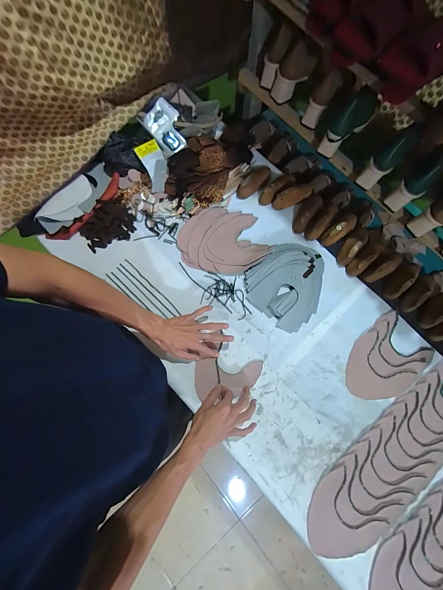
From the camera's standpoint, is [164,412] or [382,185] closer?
[164,412]

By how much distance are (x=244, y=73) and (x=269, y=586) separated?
2.117 metres

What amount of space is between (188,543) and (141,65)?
1.952 metres

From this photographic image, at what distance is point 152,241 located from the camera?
696mm

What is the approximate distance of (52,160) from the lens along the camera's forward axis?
2.260 feet

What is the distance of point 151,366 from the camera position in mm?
507

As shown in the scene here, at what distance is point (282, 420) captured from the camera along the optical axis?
0.584 m

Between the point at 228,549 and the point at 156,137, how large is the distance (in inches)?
70.51

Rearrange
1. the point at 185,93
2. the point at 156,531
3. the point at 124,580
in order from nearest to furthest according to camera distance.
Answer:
1. the point at 124,580
2. the point at 156,531
3. the point at 185,93

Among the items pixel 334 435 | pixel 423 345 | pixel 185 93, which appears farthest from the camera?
pixel 185 93

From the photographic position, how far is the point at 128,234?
0.692m

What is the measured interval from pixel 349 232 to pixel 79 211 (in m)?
0.800

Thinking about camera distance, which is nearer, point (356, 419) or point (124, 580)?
point (124, 580)

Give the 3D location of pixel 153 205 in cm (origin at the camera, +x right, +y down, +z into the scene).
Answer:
(-20.6, -27.0, 71.1)

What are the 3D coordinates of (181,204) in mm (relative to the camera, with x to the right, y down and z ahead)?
(-120, -270, 698)

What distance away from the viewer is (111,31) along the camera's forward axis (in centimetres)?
56.4

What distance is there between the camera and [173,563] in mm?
1153

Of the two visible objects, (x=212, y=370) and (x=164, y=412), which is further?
(x=212, y=370)

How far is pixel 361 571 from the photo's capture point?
1.706 feet

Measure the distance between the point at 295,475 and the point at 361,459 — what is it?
16.4 cm

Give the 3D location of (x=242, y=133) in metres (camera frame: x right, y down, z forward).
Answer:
(0.071, -0.542, 0.788)

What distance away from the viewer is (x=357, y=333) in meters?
0.643

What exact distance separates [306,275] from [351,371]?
282 millimetres
